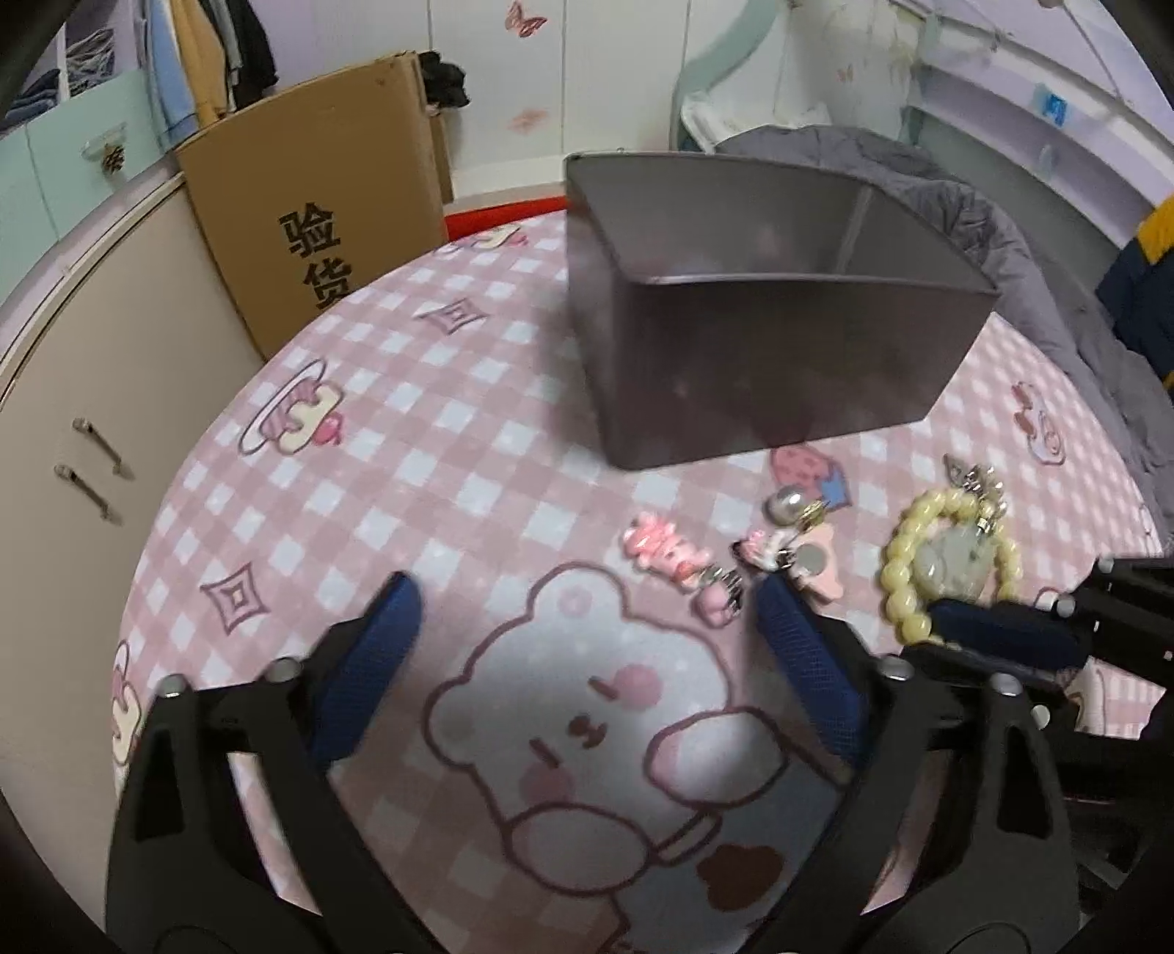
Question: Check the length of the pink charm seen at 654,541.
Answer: 2.4 centimetres.

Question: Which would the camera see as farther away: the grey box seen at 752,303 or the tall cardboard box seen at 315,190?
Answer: The tall cardboard box.

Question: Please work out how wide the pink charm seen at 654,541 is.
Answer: 1.2 centimetres.

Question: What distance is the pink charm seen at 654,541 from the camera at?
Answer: 12.1 centimetres.

